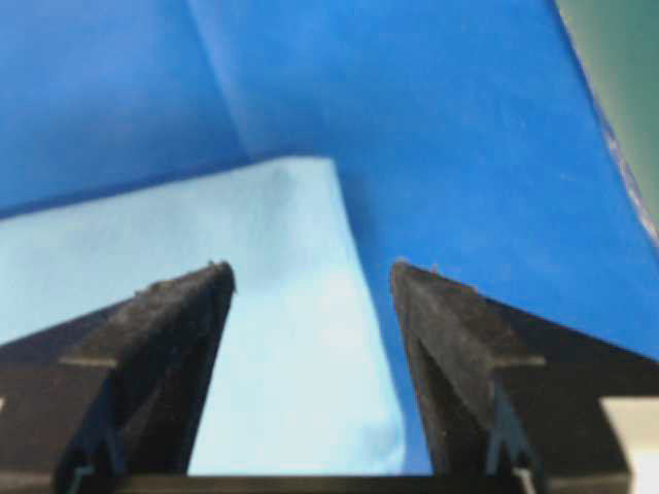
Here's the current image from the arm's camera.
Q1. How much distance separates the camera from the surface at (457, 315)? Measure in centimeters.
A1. Maybe 11.0 centimeters.

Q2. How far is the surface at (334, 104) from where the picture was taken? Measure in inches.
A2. Close to 11.9 inches.

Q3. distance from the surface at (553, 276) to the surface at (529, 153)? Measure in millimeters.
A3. Roughly 59 millimeters in a straight line.

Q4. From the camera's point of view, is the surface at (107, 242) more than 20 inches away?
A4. No.

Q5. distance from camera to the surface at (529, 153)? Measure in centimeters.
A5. The surface at (529, 153) sits about 31.4 centimeters away.

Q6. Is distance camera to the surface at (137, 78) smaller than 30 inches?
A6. Yes.

